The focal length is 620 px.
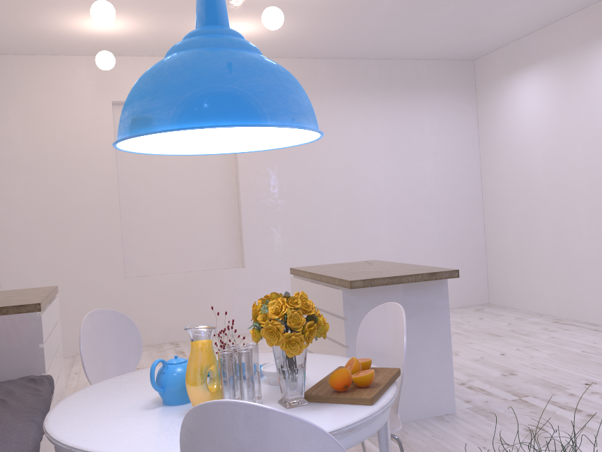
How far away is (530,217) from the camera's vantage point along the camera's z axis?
6.59 metres

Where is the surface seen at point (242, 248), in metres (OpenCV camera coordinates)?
(-0.62, 0.24, 6.64)

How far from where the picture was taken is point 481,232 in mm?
7412

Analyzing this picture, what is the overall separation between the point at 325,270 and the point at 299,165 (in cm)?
295

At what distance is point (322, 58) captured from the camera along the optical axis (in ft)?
22.5

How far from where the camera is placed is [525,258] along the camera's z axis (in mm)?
6728

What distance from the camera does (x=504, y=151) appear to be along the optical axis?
695 cm

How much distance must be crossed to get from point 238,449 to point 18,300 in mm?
2585

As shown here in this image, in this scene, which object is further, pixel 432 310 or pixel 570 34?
pixel 570 34

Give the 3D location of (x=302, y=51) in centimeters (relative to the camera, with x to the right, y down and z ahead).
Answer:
(2, -184, 653)

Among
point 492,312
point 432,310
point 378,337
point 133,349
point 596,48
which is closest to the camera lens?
point 378,337

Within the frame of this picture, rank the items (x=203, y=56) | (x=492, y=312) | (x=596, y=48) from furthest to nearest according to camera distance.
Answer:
(x=492, y=312), (x=596, y=48), (x=203, y=56)

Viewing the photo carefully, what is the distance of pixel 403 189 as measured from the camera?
280 inches

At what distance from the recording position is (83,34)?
18.0ft

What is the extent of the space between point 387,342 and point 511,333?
3631 millimetres

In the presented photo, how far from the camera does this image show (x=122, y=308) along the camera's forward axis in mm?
6214

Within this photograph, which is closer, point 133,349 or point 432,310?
point 133,349

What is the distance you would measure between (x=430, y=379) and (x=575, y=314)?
3.18 m

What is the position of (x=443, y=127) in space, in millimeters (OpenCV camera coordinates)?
(1680, -1162, 7274)

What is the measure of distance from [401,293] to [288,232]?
3327mm

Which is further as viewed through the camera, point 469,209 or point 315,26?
point 469,209

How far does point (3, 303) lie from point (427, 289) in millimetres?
2313

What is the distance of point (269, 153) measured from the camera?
6660mm
